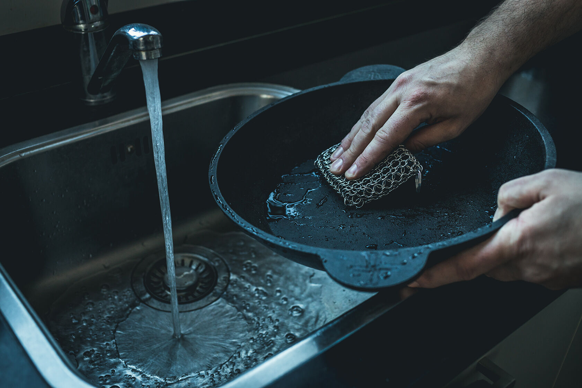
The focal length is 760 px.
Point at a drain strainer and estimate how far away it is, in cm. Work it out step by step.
Pixel: (190, 278)
Edge pixels: (131, 285), (229, 273)
Span in pixels = sqrt((229 - 131)^2 + (285 - 273)^2) = 99 px
True span: about 10.8 cm
Distance from the camera = focal length * true span / span in pixels = 760 * 10.8 / 99 = 82.9 cm
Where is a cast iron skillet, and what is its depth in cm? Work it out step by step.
Pixel: (389, 219)
Edge pixels: (212, 186), (554, 165)
Span in pixels = sqrt((554 - 212)^2 + (186 - 165)^2) = 343 px
True span: about 31.7 cm
Distance from the camera = focal length * true span / span in pixels = 760 * 31.7 / 343 = 70.2 cm
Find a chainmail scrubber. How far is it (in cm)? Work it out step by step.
Pixel: (374, 178)
Edge pixels: (327, 181), (422, 170)
Span in pixels = sqrt((422 - 327)^2 + (181 - 170)^2) = 96 px
True span: about 8.7 cm
Distance from the camera = focal length * true span / span in pixels = 760 * 8.7 / 96 = 68.9 cm
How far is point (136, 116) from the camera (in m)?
0.813
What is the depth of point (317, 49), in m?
0.977
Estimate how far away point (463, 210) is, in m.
0.696
